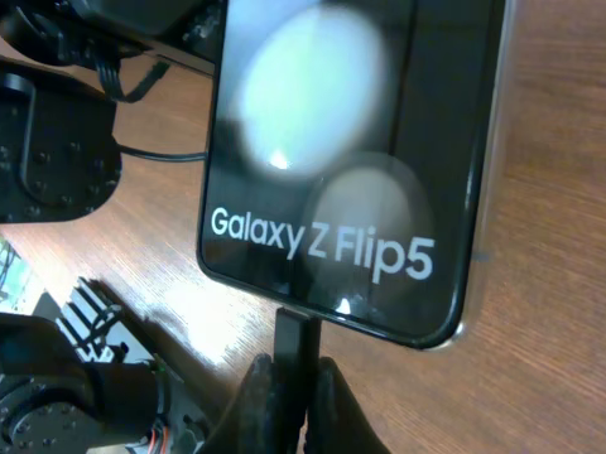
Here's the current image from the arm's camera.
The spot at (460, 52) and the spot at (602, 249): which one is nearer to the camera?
The spot at (460, 52)
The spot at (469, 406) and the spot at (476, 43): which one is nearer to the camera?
The spot at (476, 43)
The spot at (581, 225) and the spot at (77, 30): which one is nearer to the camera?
The spot at (77, 30)
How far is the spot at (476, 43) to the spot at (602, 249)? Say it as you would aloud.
Twenty-three centimetres
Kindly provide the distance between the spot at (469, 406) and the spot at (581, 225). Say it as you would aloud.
Thirteen centimetres
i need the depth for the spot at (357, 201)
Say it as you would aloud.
Seven centimetres
